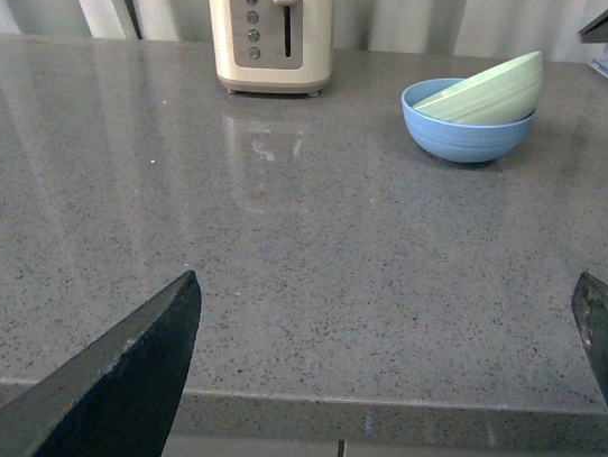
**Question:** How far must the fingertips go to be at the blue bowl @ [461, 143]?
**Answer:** About 334 millimetres.

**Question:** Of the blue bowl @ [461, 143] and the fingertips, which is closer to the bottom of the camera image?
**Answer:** The fingertips.

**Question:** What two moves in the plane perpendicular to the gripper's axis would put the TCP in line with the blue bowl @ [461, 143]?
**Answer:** Right by 103 millimetres and down by 96 millimetres.

